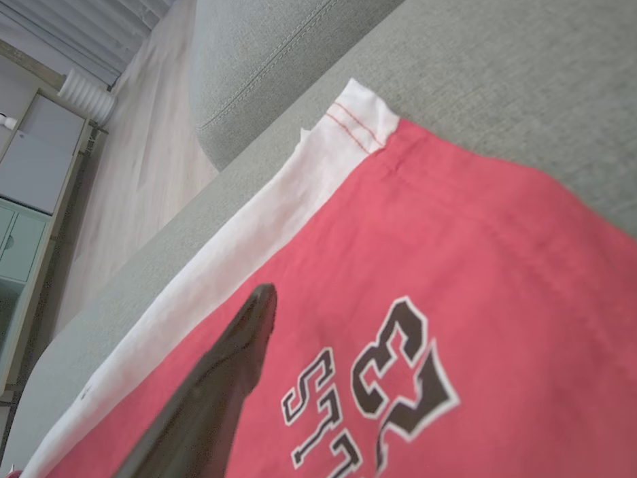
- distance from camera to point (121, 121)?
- I'd say 2.53 metres.
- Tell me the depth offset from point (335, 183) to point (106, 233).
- Point (106, 233) is farther by 1.62 metres.
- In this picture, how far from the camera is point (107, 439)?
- Point (107, 439) sits about 0.14 metres away.
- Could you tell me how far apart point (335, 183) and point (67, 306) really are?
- It's about 2.12 metres.
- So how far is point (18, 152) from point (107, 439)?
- About 2.61 metres apart.
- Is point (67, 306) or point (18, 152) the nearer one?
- That's point (67, 306).
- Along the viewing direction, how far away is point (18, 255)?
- Point (18, 255) sits about 1.80 metres away.
